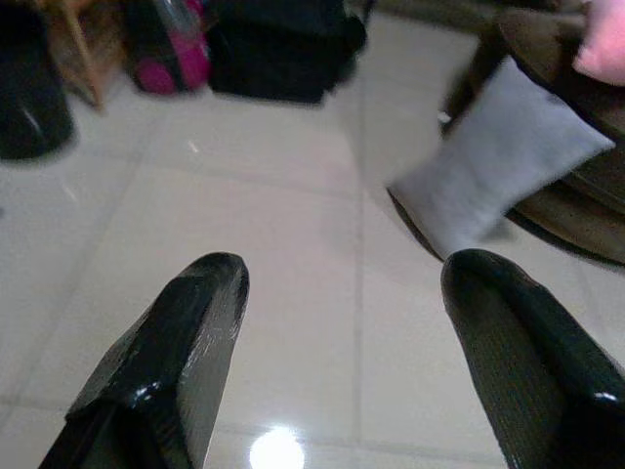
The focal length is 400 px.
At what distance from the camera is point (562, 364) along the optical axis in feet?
0.198

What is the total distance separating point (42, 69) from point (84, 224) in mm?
322

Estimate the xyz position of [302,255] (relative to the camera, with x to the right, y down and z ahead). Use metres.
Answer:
(-0.028, 0.045, 0.861)

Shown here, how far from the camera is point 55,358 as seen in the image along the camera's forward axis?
2.160 ft

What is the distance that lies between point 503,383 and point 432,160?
0.902 m

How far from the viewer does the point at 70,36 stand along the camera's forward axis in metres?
0.850

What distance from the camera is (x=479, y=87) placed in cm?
97.9

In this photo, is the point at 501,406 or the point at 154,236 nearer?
the point at 501,406

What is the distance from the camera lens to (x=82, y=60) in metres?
0.879

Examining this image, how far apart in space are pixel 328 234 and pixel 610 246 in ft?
2.185

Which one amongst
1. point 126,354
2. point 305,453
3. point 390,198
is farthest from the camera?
point 390,198

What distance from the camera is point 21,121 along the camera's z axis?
0.812 metres

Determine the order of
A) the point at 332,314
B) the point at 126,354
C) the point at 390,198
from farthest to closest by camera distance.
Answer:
the point at 390,198 > the point at 332,314 > the point at 126,354

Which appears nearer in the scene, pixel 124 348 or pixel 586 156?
pixel 124 348

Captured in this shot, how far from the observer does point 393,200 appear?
1.004 m

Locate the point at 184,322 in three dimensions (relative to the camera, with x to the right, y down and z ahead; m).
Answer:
(-0.022, 0.015, 0.066)

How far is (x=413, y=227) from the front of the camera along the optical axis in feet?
3.176

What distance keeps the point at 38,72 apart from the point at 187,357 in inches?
38.32

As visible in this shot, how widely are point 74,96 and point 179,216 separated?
0.467 metres

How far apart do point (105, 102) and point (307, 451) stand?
0.943 meters

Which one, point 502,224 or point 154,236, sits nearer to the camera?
point 154,236

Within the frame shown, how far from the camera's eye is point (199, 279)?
7.8cm

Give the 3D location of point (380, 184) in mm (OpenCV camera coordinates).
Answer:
(169, -131, 1031)
